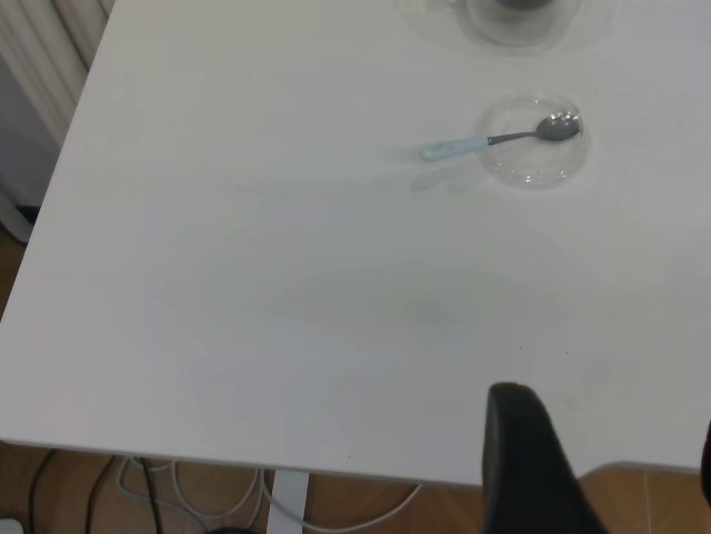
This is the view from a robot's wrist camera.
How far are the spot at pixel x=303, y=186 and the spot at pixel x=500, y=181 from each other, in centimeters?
I'd say 15.7 cm.
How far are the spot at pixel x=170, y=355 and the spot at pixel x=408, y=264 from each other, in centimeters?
I'd say 18.6 cm.
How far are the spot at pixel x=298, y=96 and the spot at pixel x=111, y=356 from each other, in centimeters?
I'd say 26.5 cm.
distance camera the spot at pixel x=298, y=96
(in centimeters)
About 58.7 cm from the camera.
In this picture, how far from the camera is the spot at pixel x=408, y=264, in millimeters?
About 513 mm.
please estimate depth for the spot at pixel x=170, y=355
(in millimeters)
That's 488 mm.
